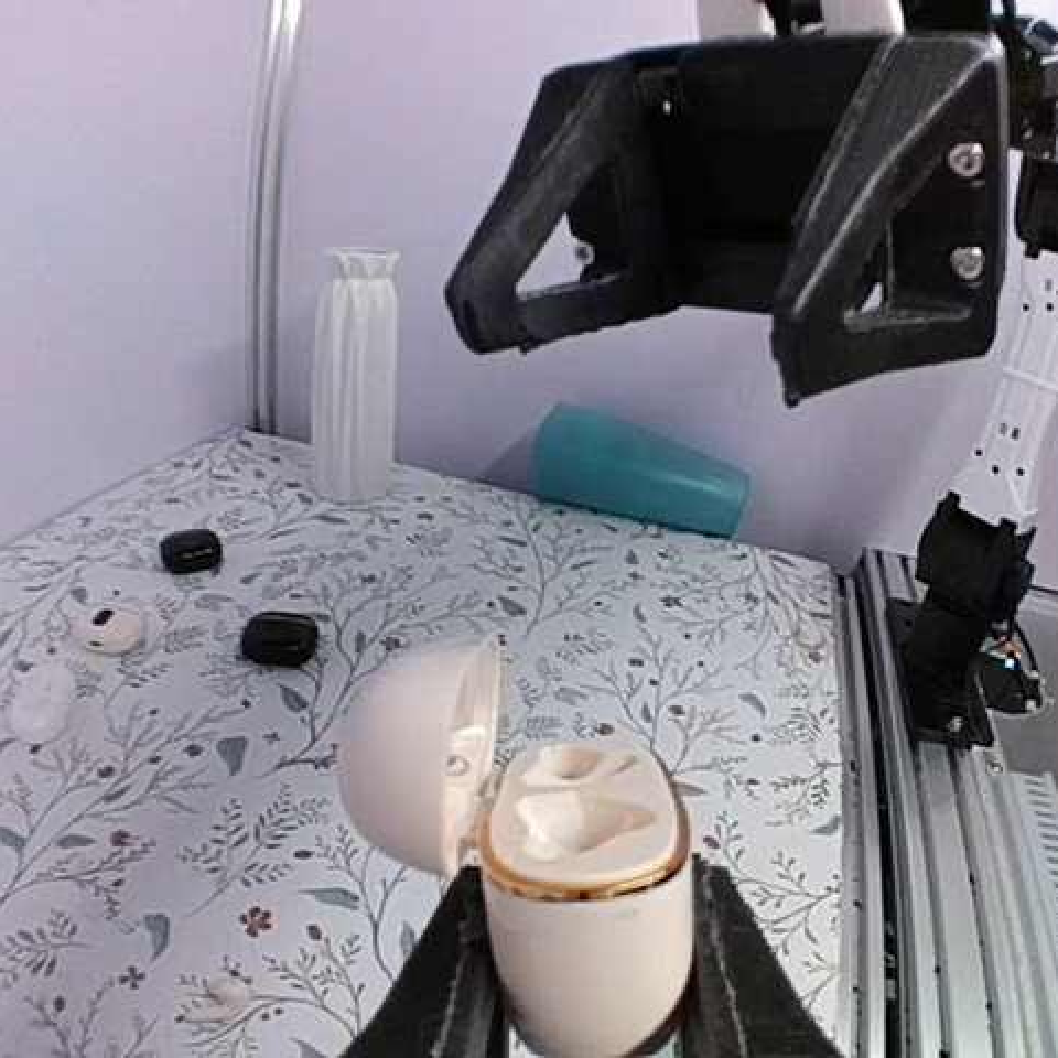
The teal cylinder at pixel (640, 468) measures 8.7 cm across.
The longest side of the teal cylinder at pixel (640, 468) is approximately 21.7 cm.
Checking the white charging case at pixel (580, 847) against the white ribbed vase at pixel (351, 371), the one with less depth is the white charging case.
